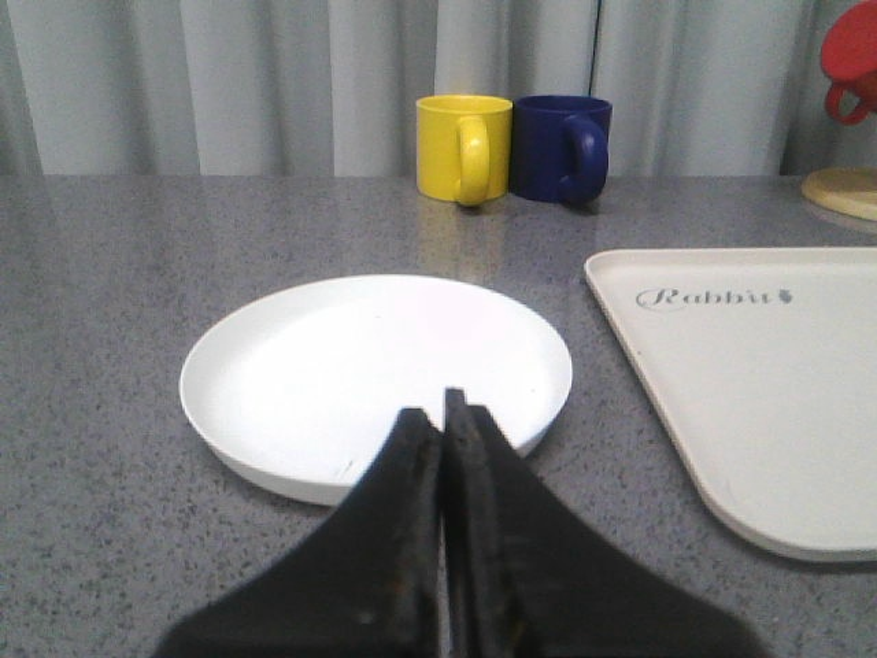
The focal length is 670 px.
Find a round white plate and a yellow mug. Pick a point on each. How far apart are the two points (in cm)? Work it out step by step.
Round white plate: pixel (296, 384), depth ~ 33.9 cm
Yellow mug: pixel (463, 130), depth ~ 56.4 cm
Difference in the image plane ~ 20.6 cm
Depth difference = 56.4 - 33.9 = 22.5 cm
Distance = sqrt(difference in the image plane**2 + depth difference**2) = sqrt(20.6**2 + 22.5**2) = 30.5 cm
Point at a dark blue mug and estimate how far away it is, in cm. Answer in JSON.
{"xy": [558, 130], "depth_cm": 57.9}
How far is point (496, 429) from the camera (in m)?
0.11
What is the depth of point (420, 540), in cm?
7.9
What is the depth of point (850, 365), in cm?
35.3
